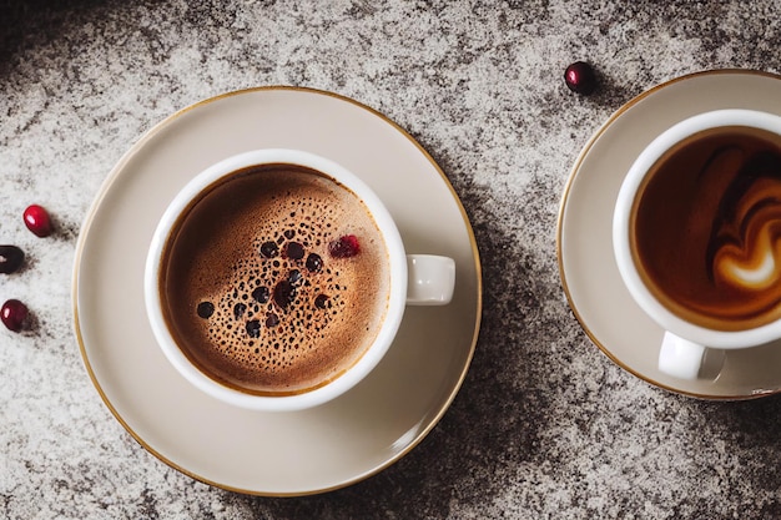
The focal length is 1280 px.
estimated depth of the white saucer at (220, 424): 48.2 centimetres
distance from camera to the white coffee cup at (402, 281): 44.2 centimetres
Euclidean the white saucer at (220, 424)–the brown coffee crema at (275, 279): 6.4 centimetres
